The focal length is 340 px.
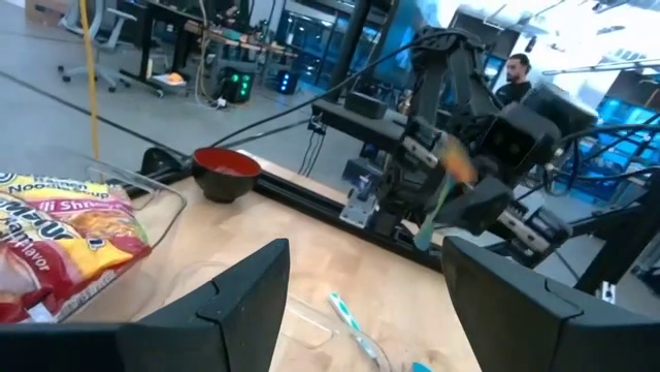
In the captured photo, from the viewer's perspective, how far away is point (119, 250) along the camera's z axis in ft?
0.774

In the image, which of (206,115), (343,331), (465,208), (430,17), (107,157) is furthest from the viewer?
(206,115)

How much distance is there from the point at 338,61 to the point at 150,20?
340.5cm

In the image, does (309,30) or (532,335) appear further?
(309,30)

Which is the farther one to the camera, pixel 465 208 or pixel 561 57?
pixel 561 57

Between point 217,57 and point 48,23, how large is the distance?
100.26 inches

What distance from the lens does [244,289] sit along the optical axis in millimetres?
70

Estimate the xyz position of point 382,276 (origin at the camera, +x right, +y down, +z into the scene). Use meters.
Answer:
(0.078, 0.139, 0.531)

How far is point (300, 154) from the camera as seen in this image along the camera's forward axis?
12.069 feet

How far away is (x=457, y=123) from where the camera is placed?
0.440m

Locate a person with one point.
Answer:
(516, 72)

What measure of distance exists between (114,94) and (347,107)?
11.000 ft

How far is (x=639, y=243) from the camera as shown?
0.512 metres

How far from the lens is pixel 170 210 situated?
33.6 cm

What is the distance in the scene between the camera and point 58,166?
0.343 metres

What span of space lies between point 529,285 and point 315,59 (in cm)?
554.2

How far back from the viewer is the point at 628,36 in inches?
170.53

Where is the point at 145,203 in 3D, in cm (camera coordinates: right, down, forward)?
(-20.2, 1.5, 35.8)
